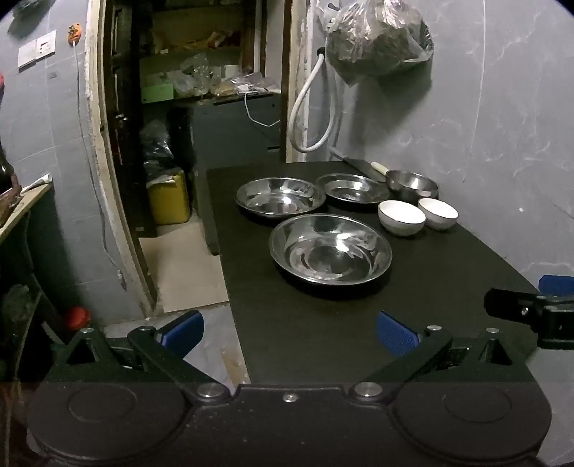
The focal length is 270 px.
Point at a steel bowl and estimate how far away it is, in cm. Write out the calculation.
Position in the image: (321, 248)
Opposite edges: (269, 244), (391, 255)
Apparent span = √((391 - 269)² + (255 - 244)²) = 122 px
Physical span ≈ 16.2 cm
Distance = focal length × physical span / apparent span = 270 × 16.2 / 122 = 35.9 cm
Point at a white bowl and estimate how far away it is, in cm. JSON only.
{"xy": [441, 214], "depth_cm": 46.5}
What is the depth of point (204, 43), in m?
1.506
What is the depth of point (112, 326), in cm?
107.3
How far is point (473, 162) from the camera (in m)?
0.431
